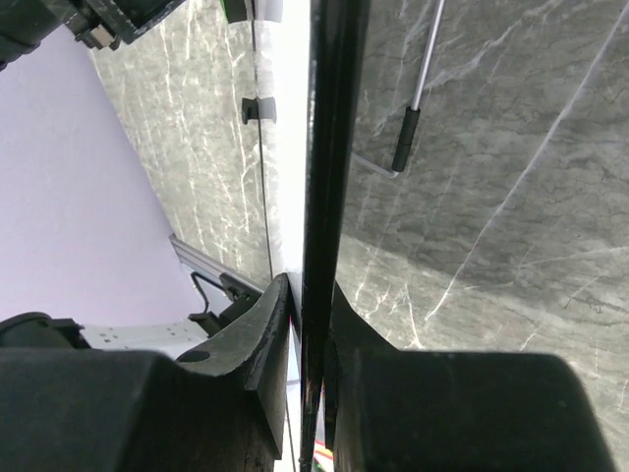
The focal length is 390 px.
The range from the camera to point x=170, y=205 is 74.3cm.
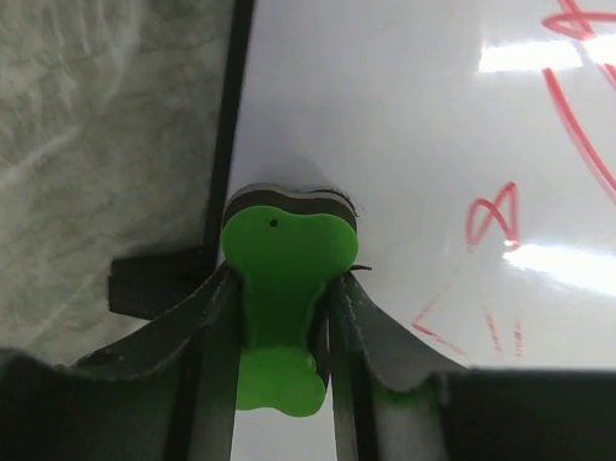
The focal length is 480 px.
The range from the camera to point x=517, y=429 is 3.2cm.
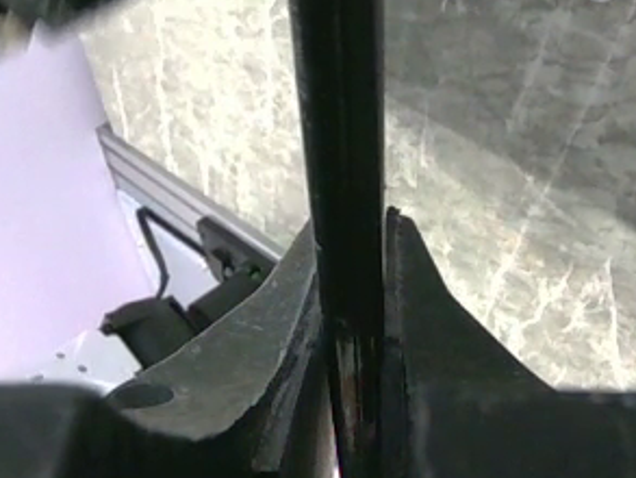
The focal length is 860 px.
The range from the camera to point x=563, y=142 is 36.3cm.
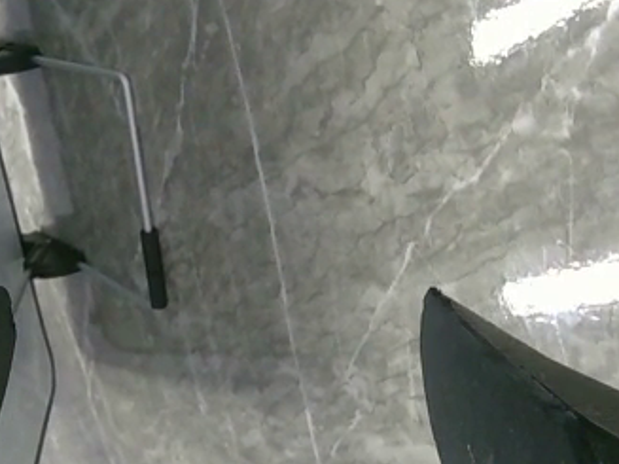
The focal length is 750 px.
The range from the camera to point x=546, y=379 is 10.1cm.
